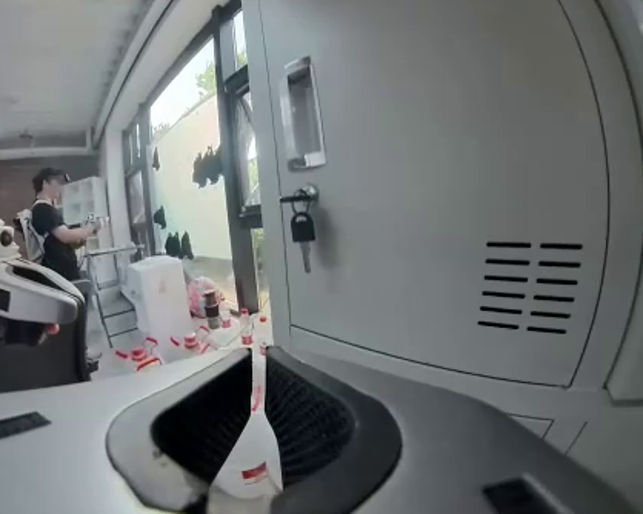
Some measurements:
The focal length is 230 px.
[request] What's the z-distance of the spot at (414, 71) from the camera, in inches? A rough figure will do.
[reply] 5 in.
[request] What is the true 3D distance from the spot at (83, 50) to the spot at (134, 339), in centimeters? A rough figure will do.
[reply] 283 cm.
